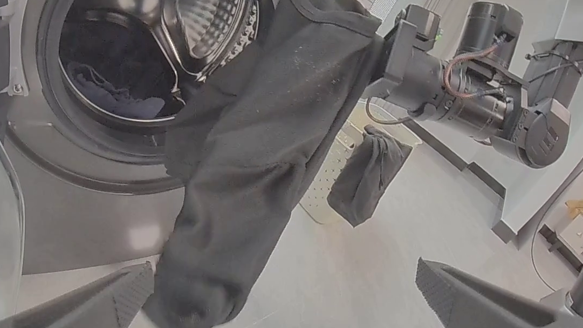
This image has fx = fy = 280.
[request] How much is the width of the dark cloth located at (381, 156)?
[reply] around 5.1 in
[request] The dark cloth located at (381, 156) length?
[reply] around 10.4 in
